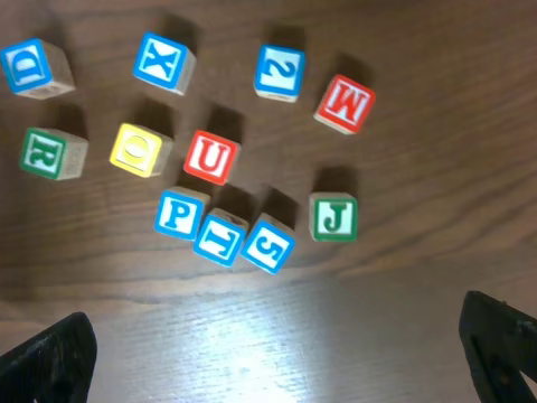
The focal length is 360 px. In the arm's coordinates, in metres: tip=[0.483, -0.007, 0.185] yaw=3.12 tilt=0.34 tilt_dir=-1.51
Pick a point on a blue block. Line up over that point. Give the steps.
Blue block: at (270, 245)
Where the gripper would land: (272, 228)
Error right in the image ~ -0.002 m
Error up in the image ~ -0.012 m
Image right, in the arm's axes = (cos(yaw), sin(yaw)) = (cos(3.12), sin(3.12)) = (-1.000, 0.022)
Image up, in the arm's axes = (-sin(yaw), cos(yaw)) = (-0.022, -1.000)
Move = error right * image right + error up * image up = -0.002 * (-1.000, 0.022) + (-0.012) * (-0.022, -1.000) = (0.002, 0.012) m
New position = tip + move = (0.483, -0.007) + (0.002, 0.012) = (0.485, 0.005) m
Length of the move = sqrt(0.002**2 + 0.012**2) = 0.012 m
Already lined up (within 0.02 m)? 0.012 < 0.02, so yes
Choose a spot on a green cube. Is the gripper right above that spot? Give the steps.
Green cube: at (333, 206)
Where the gripper would land: (272, 228)
Error right in the image ~ 0.043 m
Error up in the image ~ 0.017 m
Image right, in the arm's axes = (cos(yaw), sin(yaw)) = (cos(3.12), sin(3.12)) = (-1.000, 0.022)
Image up, in the arm's axes = (-sin(yaw), cos(yaw)) = (-0.022, -1.000)
Move = error right * image right + error up * image up = 0.043 * (-1.000, 0.022) + 0.017 * (-0.022, -1.000) = (-0.043, -0.016) m
New position = tip + move = (0.483, -0.007) + (-0.043, -0.016) = (0.440, -0.023) m
Length of the move = sqrt((-0.043)**2 + (-0.016)**2) = 0.046 m
Lined up (within 0.02 m)? 0.046 >= 0.02, so no
